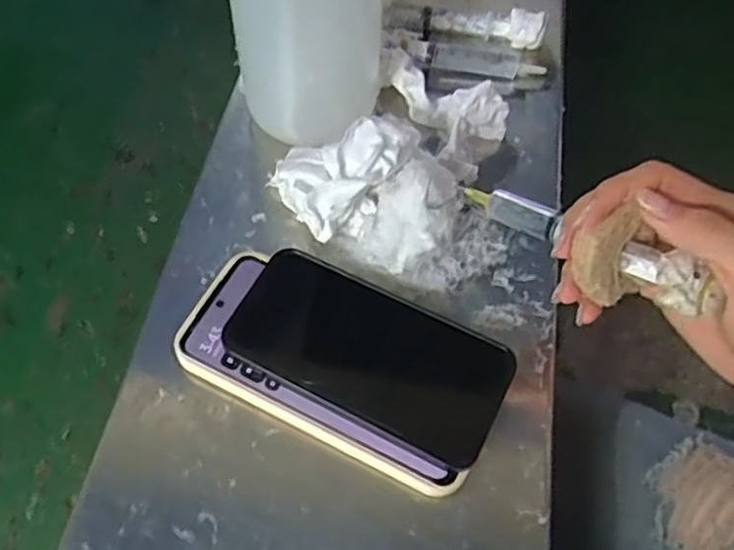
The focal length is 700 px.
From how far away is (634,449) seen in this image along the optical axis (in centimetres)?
48.8

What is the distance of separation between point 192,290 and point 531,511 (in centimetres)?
22.6

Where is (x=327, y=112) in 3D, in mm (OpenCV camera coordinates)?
(-27, -109, 468)

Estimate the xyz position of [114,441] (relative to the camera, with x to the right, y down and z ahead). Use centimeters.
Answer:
(-13.3, 8.8, 36.4)

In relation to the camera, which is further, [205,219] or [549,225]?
[205,219]

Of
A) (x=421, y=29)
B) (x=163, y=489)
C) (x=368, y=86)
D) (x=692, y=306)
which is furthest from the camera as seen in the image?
(x=421, y=29)

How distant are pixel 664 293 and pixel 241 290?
0.22m

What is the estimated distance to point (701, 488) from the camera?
473 millimetres

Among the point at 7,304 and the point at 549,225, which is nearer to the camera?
the point at 549,225

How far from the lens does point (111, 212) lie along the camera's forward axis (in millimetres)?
484

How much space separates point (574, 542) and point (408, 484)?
0.17 meters

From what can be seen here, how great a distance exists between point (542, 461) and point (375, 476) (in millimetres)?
87

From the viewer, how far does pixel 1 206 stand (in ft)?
1.58

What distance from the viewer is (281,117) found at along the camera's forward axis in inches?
18.35

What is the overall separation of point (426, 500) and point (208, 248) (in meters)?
0.20

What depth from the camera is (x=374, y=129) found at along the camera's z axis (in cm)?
40.0

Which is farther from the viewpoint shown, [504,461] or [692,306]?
[504,461]

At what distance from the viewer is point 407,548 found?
1.135 feet

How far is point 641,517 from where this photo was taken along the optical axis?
460mm

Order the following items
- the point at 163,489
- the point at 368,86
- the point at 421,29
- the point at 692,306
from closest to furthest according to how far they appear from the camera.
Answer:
the point at 692,306, the point at 163,489, the point at 368,86, the point at 421,29

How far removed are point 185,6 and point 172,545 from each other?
427mm

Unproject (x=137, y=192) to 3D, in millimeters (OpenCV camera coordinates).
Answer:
(-165, -59, 494)

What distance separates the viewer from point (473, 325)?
413mm
